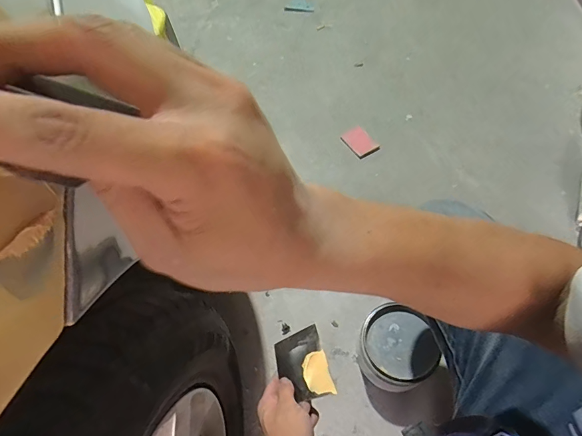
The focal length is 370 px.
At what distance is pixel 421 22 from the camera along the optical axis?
131.4cm

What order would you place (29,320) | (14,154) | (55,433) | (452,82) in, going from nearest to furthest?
(14,154) < (29,320) < (55,433) < (452,82)

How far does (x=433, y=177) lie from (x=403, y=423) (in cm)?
61.8

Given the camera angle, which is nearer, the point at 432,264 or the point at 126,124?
the point at 126,124

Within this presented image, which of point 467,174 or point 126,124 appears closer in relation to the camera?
point 126,124

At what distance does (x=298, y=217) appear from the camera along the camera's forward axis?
0.535 feet

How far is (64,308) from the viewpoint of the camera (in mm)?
185

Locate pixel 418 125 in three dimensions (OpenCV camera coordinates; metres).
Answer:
(0.397, -0.289, 1.129)

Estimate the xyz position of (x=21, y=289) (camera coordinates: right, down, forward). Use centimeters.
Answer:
(-11.1, 2.9, 15.9)

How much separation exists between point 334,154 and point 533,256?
32.41 inches

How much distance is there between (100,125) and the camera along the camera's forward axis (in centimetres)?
10.8

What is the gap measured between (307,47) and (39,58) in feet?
4.28

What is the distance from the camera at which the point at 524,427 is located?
0.40 metres

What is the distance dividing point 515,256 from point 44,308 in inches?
10.74

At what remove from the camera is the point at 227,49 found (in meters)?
1.30

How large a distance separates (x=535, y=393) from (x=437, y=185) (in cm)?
66.0

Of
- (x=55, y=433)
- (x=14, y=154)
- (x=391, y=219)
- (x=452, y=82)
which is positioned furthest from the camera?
(x=452, y=82)

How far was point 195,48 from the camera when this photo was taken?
51.08 inches

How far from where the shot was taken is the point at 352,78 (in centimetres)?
122.1

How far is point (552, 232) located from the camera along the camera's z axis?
0.91 metres

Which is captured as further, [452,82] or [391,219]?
[452,82]

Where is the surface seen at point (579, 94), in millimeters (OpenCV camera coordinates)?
(865, -371, 1064)

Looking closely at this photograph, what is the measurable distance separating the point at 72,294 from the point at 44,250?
0.097ft
